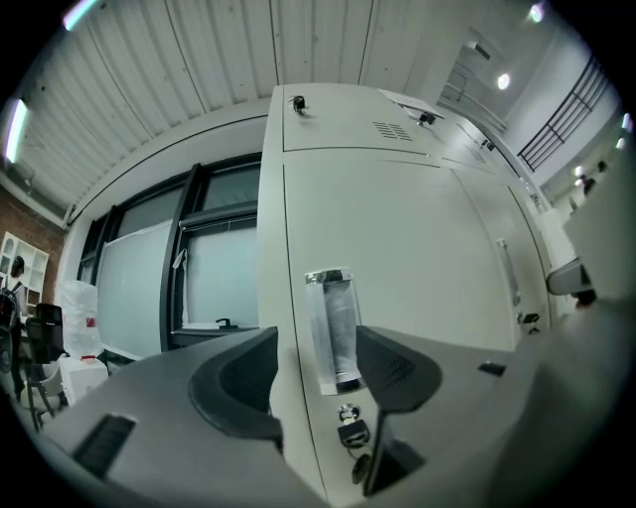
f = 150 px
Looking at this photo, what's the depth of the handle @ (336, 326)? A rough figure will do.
12 cm
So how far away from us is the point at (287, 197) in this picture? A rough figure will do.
16 cm
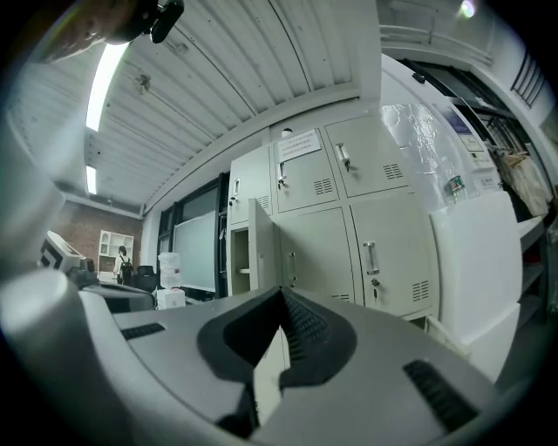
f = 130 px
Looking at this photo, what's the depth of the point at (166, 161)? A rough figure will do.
183 cm
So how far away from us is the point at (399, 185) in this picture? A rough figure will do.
39 cm
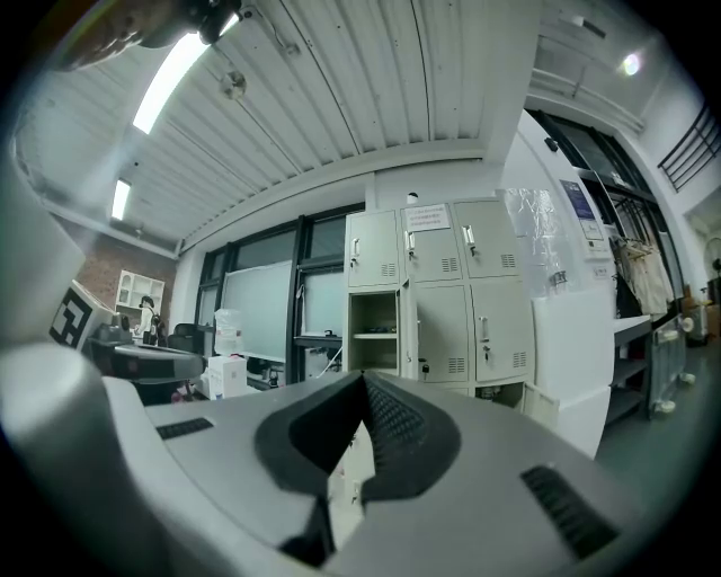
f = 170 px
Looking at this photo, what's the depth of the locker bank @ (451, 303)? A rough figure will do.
71 cm
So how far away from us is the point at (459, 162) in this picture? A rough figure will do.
132 cm
